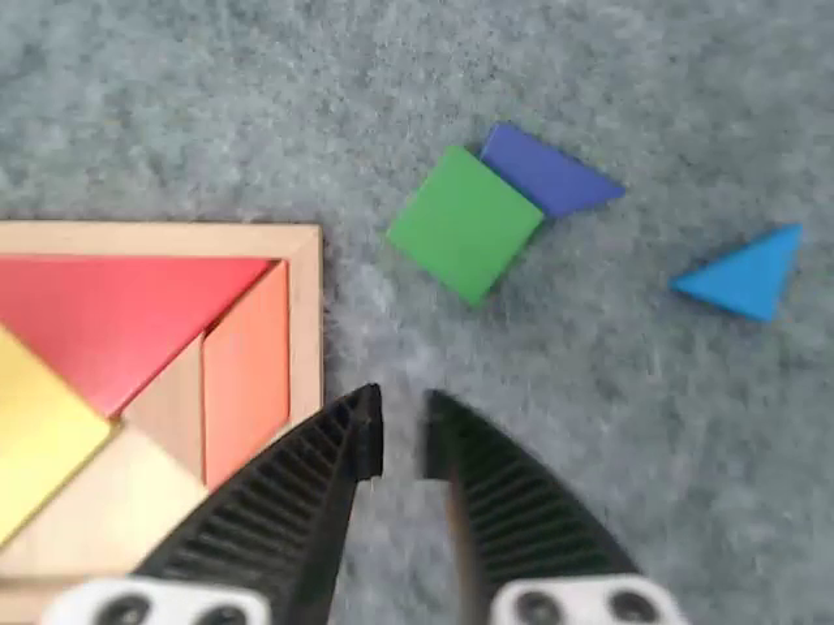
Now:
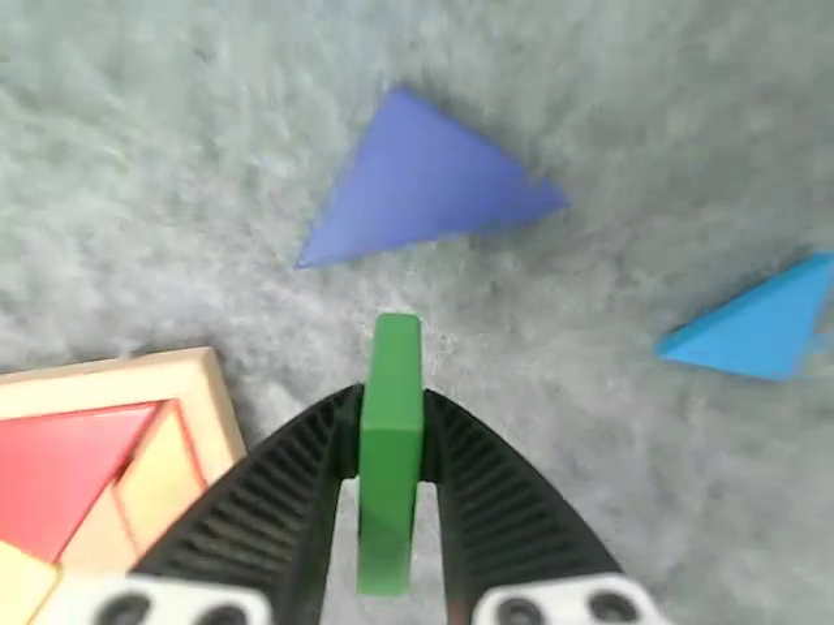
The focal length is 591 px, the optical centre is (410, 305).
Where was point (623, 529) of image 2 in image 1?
[636, 458]
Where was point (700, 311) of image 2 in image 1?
[703, 261]
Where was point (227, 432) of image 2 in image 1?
[318, 303]
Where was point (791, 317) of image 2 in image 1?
[771, 264]
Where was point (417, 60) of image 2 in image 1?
[523, 40]
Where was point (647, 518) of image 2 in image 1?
[656, 449]
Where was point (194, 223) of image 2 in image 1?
[335, 125]
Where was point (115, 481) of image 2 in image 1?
[207, 331]
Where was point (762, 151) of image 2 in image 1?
[746, 146]
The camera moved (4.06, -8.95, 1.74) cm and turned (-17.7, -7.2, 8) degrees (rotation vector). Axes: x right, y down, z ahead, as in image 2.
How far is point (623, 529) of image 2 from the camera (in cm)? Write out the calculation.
Match in image 1: (636, 458)
Lens distortion: small
Corrected for the turn = (636, 458) rotated by (17.7, 7.2, -8) degrees = (727, 237)
Disparity in y = 237 − 529 = -292 px
Pixels from centre = 237 − 305 = -68 px
Depth = (focal length × move down − pixels from centre × move ahead) ÷ disparity = (591 × (-8.95) − (-68) × 1.74) ÷ (-292) = (-5289.45 − (-118.32)) ÷ (-292) = -5171.13 ÷ (-292) = 17.7 cm
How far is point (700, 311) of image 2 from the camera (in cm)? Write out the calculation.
Match in image 1: (703, 261)
Lens distortion: small
Corrected for the turn = (703, 261) rotated by (17.7, 7.2, -8) degrees = (811, 0)
Disparity in y = 0 − 311 = -311 px
Pixels from centre = 0 − 305 = -305 px
Depth = (focal length × move down − pixels from centre × move ahead) ÷ disparity = (591 × (-8.95) − (-305) × 1.74) ÷ (-311) = (-5289.45 − (-530.7)) ÷ (-311) = -4758.75 ÷ (-311) = 15.3 cm
